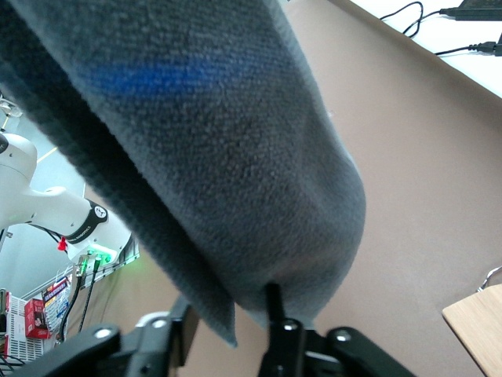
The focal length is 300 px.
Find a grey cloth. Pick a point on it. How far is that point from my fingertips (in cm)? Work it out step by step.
Where the fingertips would meet: pixel (232, 300), depth: about 16.4 cm
Grey cloth: pixel (197, 141), depth: about 9.9 cm
Forward = object depth - fingertip depth = 9.9 - 16.4 = -6.5 cm
Right of the fingertips: about -0.7 cm
Down from the fingertips: about -7.5 cm
Straight-line distance = sqrt(forward^2 + right^2 + down^2) = sqrt((-6.5)^2 + (-0.7)^2 + (-7.5)^2) = 9.9 cm
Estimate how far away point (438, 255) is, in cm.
50.5
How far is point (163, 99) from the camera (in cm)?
8.9
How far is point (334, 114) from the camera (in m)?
0.767
